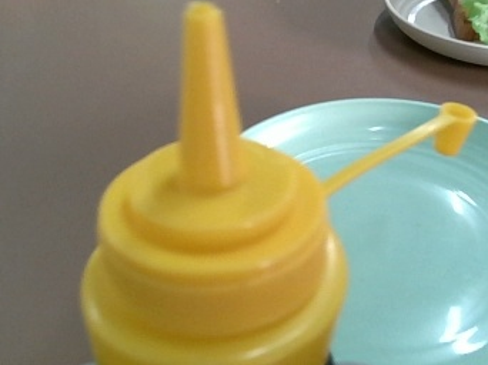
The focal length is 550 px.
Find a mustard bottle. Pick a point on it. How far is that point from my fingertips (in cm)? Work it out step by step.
Where the fingertips would meet: at (252, 340), depth ≈ 16.4 cm
Mustard bottle: at (213, 308), depth ≈ 8.9 cm
Ahead = object depth - fingertip depth = 8.9 - 16.4 = -7.5 cm
Right of the fingertips ≈ -0.1 cm
Down from the fingertips ≈ -3.2 cm
Straight-line distance = sqrt(ahead^2 + right^2 + down^2) = sqrt((-7.5)^2 + (-0.1)^2 + (-3.2)^2) = 8.2 cm
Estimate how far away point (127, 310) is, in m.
0.09
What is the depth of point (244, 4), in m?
0.54
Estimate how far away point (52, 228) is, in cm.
29.8
